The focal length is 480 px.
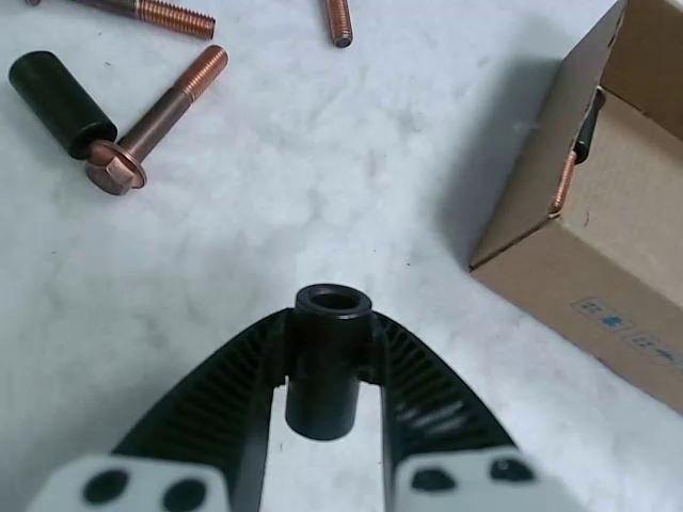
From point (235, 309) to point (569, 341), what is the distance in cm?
13.1

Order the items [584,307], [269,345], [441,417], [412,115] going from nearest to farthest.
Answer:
[441,417] < [269,345] < [584,307] < [412,115]

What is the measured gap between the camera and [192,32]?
0.19 meters

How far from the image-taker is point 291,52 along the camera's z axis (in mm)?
211

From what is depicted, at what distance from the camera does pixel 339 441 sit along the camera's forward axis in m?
0.16

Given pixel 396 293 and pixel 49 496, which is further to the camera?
pixel 396 293

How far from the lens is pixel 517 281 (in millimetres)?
179

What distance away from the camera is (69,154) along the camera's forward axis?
0.16 metres

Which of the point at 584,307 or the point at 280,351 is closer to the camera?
the point at 280,351

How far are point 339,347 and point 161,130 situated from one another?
0.11 metres

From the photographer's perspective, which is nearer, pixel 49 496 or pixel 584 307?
pixel 49 496

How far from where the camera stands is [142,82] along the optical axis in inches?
7.29

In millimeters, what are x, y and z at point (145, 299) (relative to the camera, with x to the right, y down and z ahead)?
(-67, 14, 156)

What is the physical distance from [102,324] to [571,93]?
0.20 metres

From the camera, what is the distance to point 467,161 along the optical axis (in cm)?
21.4

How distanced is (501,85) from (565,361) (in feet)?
0.44

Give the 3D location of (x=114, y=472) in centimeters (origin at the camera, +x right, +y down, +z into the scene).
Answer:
(-3.6, 3.3, 7.4)

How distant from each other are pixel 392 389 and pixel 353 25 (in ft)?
0.61

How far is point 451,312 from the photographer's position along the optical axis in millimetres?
184

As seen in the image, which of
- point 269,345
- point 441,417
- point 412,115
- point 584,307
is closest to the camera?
point 441,417

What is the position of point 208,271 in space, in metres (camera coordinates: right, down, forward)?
(-0.049, 0.005, 0.165)

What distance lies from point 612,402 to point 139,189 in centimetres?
19.5

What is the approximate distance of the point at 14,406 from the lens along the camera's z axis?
0.14 m
